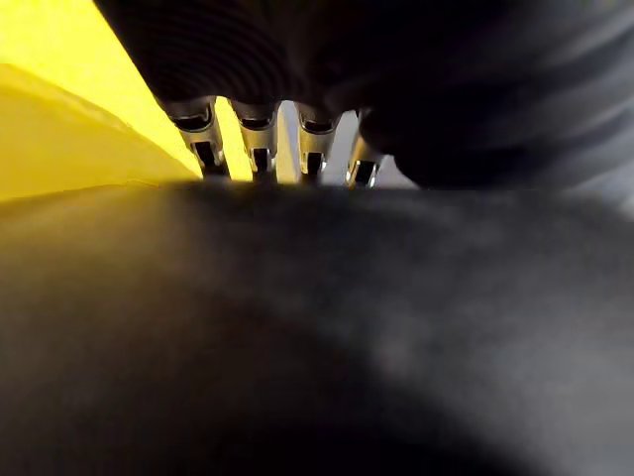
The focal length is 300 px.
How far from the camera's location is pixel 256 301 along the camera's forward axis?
0.174 ft

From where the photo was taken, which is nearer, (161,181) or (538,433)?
(538,433)

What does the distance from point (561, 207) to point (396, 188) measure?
3.9 cm

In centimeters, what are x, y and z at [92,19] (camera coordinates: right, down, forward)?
(-7.2, -7.2, 9.3)

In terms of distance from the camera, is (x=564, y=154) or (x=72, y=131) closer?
(x=564, y=154)

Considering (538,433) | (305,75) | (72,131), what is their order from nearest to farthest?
(538,433)
(305,75)
(72,131)

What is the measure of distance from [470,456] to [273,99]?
79 mm

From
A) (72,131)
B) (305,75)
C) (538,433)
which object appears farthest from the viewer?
(72,131)

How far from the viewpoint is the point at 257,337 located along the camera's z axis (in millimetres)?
41

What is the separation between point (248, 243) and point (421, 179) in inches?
1.91

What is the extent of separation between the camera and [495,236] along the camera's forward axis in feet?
0.197

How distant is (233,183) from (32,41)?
74 mm

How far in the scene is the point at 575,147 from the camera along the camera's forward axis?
6.2cm

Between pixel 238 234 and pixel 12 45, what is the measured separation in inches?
3.21

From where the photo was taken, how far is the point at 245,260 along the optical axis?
8.7 centimetres

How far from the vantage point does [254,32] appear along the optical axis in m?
0.046

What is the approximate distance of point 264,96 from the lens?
0.071m

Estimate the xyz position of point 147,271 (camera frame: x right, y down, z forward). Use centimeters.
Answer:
(-2.9, 0.4, 4.9)

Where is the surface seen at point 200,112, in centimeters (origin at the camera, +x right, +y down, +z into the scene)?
(-4.1, -4.5, 10.0)

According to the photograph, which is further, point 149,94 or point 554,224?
point 149,94

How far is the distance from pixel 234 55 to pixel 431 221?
0.046 meters

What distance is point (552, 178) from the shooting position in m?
0.078

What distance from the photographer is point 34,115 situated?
0.115 metres
